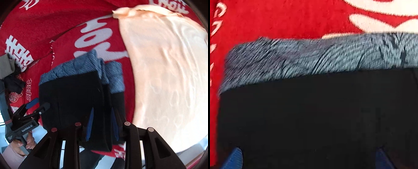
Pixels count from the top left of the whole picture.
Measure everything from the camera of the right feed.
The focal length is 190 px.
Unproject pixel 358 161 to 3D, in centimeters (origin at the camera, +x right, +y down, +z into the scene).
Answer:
(3.0, 5.1, 11.6)

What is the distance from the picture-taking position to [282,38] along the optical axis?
214 mm

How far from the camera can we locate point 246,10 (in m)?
0.231

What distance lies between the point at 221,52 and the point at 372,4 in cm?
21.1

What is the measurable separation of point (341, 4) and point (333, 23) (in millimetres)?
39

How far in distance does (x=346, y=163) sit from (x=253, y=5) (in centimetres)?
22.4

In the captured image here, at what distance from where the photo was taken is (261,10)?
0.229 meters

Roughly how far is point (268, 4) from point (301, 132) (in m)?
0.185

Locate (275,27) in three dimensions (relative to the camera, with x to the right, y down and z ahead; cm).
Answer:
(-4.6, -7.0, 21.8)

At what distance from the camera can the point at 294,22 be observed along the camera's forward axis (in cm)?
22.2

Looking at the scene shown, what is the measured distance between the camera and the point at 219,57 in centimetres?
20.5

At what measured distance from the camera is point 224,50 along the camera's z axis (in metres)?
0.208

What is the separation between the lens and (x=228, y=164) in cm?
9.3

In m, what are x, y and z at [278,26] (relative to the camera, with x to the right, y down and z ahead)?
(-0.042, -0.070, 0.219)

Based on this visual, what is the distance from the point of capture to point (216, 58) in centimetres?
20.5

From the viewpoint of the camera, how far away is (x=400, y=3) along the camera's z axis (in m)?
0.253
